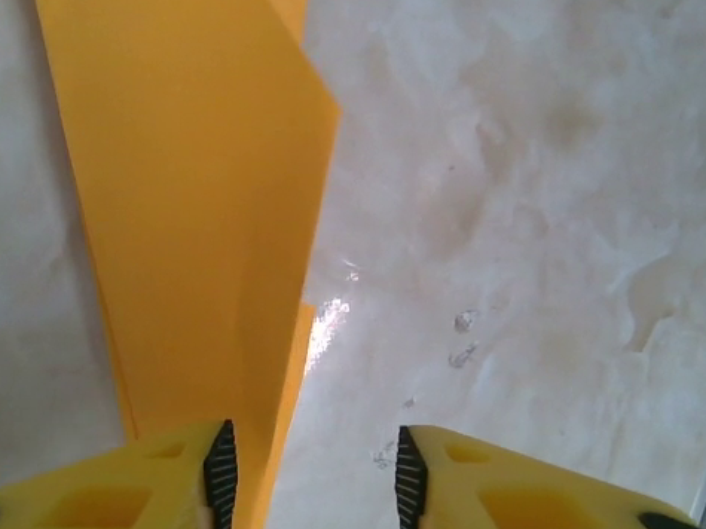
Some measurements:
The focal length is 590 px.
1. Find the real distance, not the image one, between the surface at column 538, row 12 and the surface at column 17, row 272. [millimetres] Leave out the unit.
185
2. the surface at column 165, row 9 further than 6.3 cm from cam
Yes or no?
yes
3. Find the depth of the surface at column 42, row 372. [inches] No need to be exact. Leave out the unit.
5
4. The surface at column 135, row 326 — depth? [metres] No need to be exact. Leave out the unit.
0.12
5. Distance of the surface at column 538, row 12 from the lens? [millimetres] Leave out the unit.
206
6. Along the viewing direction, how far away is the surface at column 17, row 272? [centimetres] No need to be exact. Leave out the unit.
11
